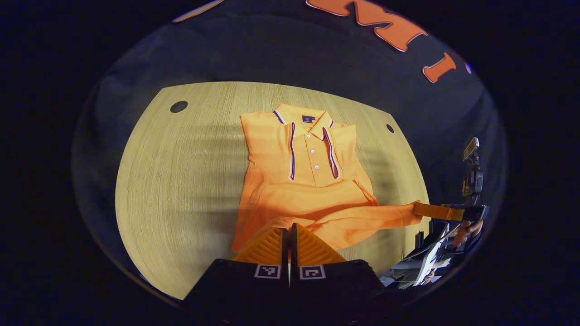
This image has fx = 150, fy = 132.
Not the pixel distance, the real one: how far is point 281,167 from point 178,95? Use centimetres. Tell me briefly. approx 49.2 centimeters
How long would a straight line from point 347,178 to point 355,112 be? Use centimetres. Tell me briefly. Somewhere around 36.6 centimeters.
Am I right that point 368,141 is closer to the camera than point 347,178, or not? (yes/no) no
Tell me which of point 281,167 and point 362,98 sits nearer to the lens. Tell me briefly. Should be point 281,167.
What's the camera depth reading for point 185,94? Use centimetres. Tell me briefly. Depth: 36.4 centimeters.
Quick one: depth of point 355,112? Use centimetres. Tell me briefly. Maybe 53.4 centimeters.
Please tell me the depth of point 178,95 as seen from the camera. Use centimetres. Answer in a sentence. I'd say 35.5 centimeters.
